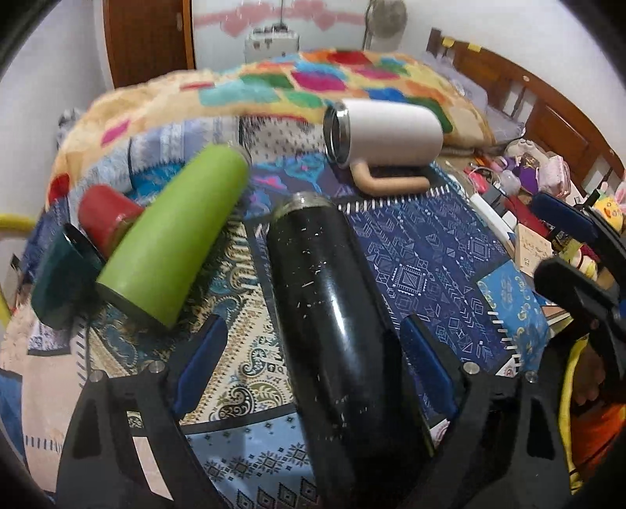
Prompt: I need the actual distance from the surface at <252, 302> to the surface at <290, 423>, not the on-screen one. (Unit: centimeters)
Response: 9.1

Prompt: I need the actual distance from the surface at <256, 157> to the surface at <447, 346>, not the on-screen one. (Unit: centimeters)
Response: 46.0

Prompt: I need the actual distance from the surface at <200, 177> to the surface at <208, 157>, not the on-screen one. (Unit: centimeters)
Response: 2.6

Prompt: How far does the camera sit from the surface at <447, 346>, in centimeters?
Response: 8.0

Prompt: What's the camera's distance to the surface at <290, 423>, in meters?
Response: 0.123

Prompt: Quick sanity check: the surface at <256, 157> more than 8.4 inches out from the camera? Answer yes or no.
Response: yes

